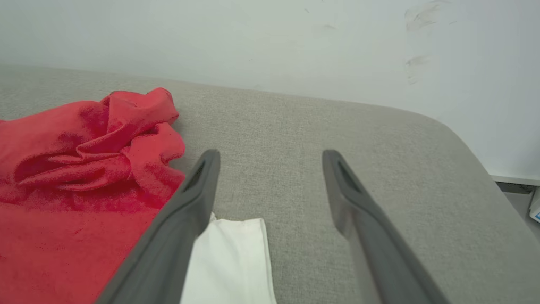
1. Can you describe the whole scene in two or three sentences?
Two dark gripper fingers reach over a grey, fabric-like surface with a rounded corner. A crumpled red cloth lies on the left, with a piece of white cloth next to it. Behind the surface is a pale wall with a few scuff marks.
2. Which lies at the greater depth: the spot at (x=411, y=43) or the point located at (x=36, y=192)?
the spot at (x=411, y=43)
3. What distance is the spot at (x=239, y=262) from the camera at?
21.0 cm
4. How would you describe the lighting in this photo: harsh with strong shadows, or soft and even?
Soft and even
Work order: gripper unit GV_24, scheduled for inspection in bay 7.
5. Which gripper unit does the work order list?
GV_24
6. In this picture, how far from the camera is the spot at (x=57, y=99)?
34.8 cm
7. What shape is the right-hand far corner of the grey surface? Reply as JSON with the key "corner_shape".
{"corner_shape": "rounded"}
